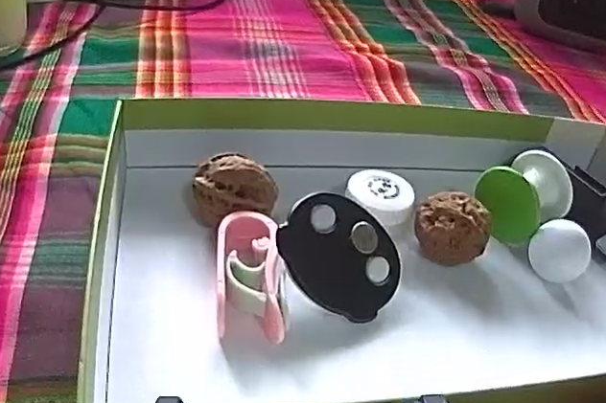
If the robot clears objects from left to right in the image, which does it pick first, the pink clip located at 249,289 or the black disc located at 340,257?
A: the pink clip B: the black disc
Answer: A
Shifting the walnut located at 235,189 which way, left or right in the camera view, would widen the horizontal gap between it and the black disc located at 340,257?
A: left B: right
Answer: A
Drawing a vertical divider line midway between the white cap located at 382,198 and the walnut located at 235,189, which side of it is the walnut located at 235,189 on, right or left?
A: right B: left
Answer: B
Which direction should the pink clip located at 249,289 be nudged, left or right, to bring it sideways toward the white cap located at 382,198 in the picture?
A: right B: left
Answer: A
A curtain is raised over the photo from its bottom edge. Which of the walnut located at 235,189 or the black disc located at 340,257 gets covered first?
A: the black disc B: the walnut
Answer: A
